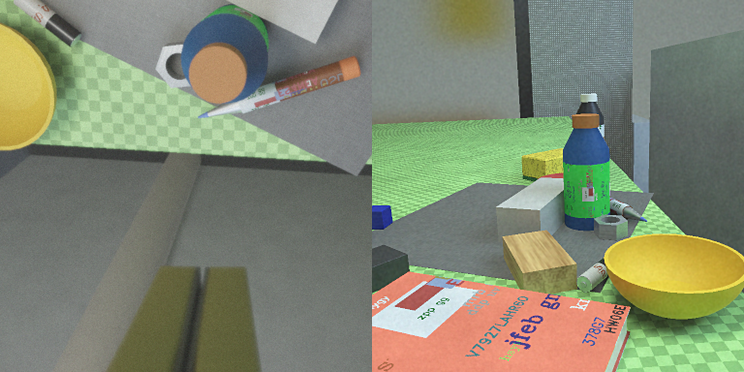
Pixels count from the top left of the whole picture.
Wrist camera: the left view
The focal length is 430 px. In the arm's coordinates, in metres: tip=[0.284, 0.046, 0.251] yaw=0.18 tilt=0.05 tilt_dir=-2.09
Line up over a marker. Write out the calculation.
Marker: at (291, 87)
Going straight down, the gripper lands at: (246, 88)
Offset right in the image ≈ 0.031 m
Offset up in the image ≈ -0.020 m
Image right, in the arm's axes = (cos(yaw), sin(yaw)) = (cos(0.18), sin(0.18)) = (0.984, 0.179)
Image up, in the arm's axes = (-sin(yaw), cos(yaw)) = (-0.179, 0.984)
Move = offset right · image right + offset up · image up = 0.031 · (0.984, 0.179) + (-0.020) · (-0.179, 0.984) = (0.034, -0.014) m
New position = tip + move = (0.284, 0.046) + (0.034, -0.014) = (0.318, 0.032) m
Distance to move = √(0.034² + (-0.014)²) = 0.037 m
Lined up already (within 0.02 m)? 0.037 ≥ 0.02, so no
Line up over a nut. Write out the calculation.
Nut: at (167, 67)
Going straight down, the gripper lands at: (246, 88)
Offset right in the image ≈ -0.066 m
Offset up in the image ≈ -0.007 m (as if seen from straight overhead; perspective puts the point's pixel above the landing spot)
Image right, in the arm's axes = (cos(yaw), sin(yaw)) = (cos(0.18), sin(0.18)) = (0.984, 0.179)
Image up, in the arm's axes = (-sin(yaw), cos(yaw)) = (-0.179, 0.984)
Move = offset right · image right + offset up · image up = -0.066 · (0.984, 0.179) + (-0.007) · (-0.179, 0.984) = (-0.064, -0.019) m
New position = tip + move = (0.284, 0.046) + (-0.064, -0.019) = (0.220, 0.027) m
Distance to move = √((-0.064)² + (-0.019)²) = 0.067 m
Lined up already (within 0.02 m)? 0.067 ≥ 0.02, so no
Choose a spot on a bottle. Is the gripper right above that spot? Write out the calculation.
Bottle: at (225, 54)
Going straight down, the gripper lands at: (246, 88)
Offset right in the image ≈ -0.010 m
Offset up in the image ≈ 0.024 m
Image right, in the arm's axes = (cos(yaw), sin(yaw)) = (cos(0.18), sin(0.18)) = (0.984, 0.179)
Image up, in the arm's axes = (-sin(yaw), cos(yaw)) = (-0.179, 0.984)
Move = offset right · image right + offset up · image up = -0.010 · (0.984, 0.179) + 0.024 · (-0.179, 0.984) = (-0.014, 0.022) m
New position = tip + move = (0.284, 0.046) + (-0.014, 0.022) = (0.270, 0.068) m
Distance to move = √((-0.014)² + 0.022²) = 0.026 m
Lined up (within 0.02 m)? 0.026 ≥ 0.02, so no
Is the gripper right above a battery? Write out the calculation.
Battery: at (47, 17)
Going straight down, the gripper lands at: (246, 88)
Offset right in the image ≈ -0.154 m
Offset up in the image ≈ 0.030 m
Image right, in the arm's axes = (cos(yaw), sin(yaw)) = (cos(0.18), sin(0.18)) = (0.984, 0.179)
Image up, in the arm's axes = (-sin(yaw), cos(yaw)) = (-0.179, 0.984)
Move = offset right · image right + offset up · image up = -0.154 · (0.984, 0.179) + 0.030 · (-0.179, 0.984) = (-0.157, 0.002) m
New position = tip + move = (0.284, 0.046) + (-0.157, 0.002) = (0.127, 0.048) m
Distance to move = √((-0.157)² + 0.002²) = 0.157 m
Lined up (within 0.02 m)? 0.157 ≥ 0.02, so no
